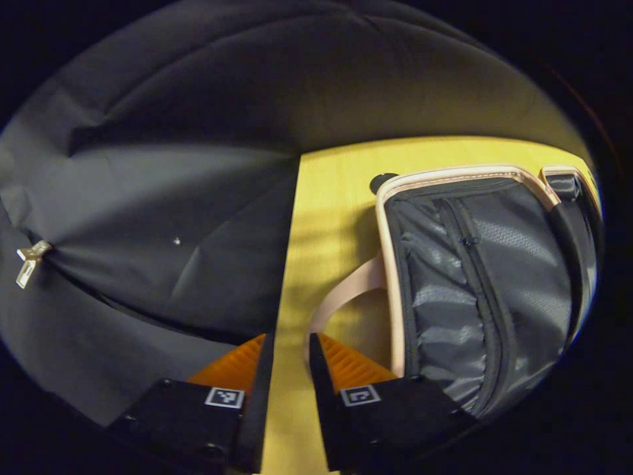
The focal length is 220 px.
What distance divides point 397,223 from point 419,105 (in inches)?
10.19

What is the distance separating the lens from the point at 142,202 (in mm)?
278

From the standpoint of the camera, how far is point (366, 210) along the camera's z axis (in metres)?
0.27

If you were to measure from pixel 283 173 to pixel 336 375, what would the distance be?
1.337 feet

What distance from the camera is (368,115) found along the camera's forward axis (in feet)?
0.94

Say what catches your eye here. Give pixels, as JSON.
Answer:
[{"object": "pink handle", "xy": [344, 297]}]

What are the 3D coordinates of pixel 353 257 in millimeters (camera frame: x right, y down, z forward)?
(42, 26, 236)

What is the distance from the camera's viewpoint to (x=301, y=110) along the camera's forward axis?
0.26 meters

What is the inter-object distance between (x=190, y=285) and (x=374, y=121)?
0.52 m

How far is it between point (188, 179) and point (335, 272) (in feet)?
1.02

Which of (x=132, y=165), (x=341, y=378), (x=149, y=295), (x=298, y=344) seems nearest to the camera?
(x=341, y=378)

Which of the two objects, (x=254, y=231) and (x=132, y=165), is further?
(x=254, y=231)

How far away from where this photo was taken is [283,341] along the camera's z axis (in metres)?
0.18

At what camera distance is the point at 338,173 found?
0.33 m

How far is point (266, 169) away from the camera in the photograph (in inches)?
15.43

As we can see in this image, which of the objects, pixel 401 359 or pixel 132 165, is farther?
pixel 132 165

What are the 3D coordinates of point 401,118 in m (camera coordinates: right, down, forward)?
(0.148, -0.221, 0.278)

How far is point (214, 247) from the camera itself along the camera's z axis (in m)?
0.41
